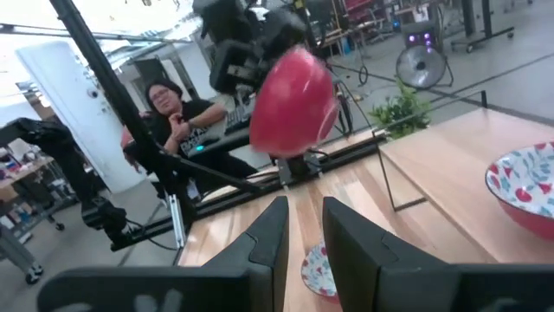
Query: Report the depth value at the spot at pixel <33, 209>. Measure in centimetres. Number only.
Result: 359
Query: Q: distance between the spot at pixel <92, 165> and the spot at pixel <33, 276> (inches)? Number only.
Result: 60
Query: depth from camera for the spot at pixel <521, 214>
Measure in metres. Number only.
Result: 0.22
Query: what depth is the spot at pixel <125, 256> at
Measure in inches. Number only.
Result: 104
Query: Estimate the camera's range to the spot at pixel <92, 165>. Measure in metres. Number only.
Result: 3.90
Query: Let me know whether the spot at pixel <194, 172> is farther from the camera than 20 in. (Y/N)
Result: Y
